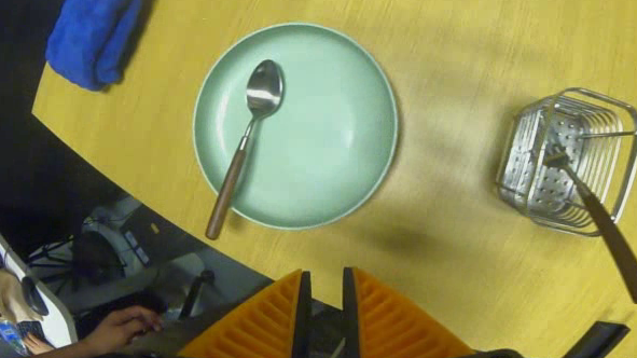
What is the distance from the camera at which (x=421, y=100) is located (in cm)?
29.3

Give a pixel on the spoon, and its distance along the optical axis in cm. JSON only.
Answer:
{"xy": [245, 143], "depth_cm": 31.1}

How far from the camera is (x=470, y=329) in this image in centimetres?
27.6

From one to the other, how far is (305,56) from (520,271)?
0.997ft

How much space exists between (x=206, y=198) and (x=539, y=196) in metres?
0.327

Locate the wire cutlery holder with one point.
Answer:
(579, 156)

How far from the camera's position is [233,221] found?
33.9cm

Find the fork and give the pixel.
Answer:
(598, 219)

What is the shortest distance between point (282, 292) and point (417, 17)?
0.974ft

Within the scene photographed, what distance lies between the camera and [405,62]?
29.6 centimetres

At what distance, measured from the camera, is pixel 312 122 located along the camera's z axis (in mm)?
318

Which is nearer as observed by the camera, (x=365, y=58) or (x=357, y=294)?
(x=357, y=294)

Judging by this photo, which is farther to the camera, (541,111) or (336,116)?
(336,116)

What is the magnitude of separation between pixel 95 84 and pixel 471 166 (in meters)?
0.450

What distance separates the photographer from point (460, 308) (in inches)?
10.95

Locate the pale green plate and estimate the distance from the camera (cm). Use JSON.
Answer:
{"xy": [334, 100], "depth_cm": 31.1}

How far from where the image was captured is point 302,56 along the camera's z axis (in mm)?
308

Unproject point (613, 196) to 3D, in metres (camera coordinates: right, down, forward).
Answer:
(0.275, 0.035, 0.238)

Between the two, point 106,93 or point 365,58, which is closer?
point 365,58

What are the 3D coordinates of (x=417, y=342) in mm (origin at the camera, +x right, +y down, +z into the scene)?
(29, 59, 93)

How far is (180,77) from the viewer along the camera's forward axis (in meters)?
0.371

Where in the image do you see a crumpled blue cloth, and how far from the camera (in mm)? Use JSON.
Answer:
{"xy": [102, 23], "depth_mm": 314}
